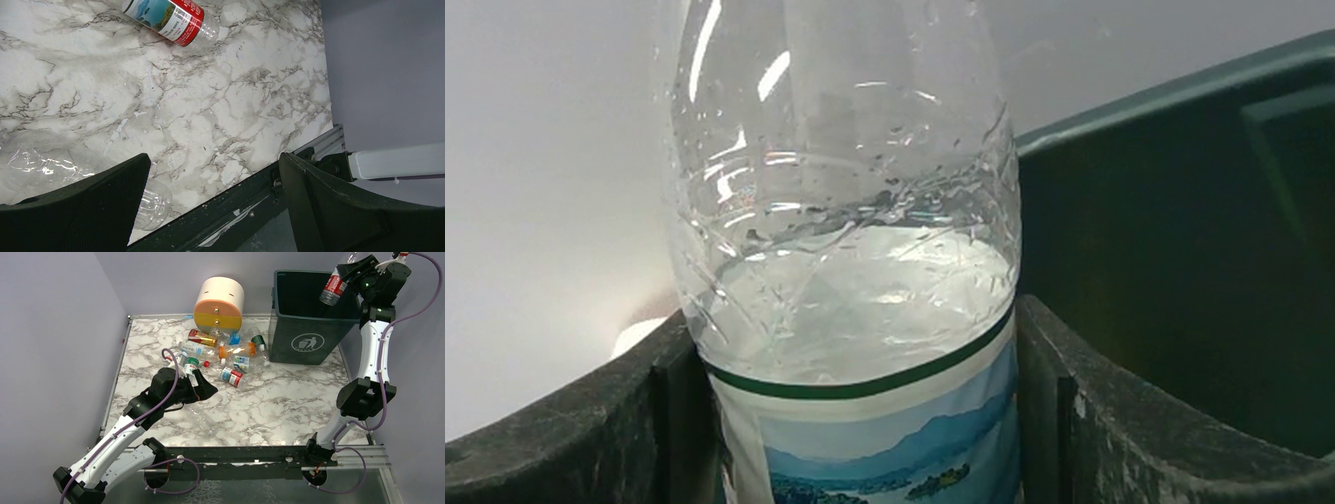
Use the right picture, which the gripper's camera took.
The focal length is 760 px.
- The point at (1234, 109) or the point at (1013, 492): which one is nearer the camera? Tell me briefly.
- The point at (1013, 492) is nearer the lens.
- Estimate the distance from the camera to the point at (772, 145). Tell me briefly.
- Looks like 11.3 cm.
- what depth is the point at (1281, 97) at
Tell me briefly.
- Around 24.0 cm.
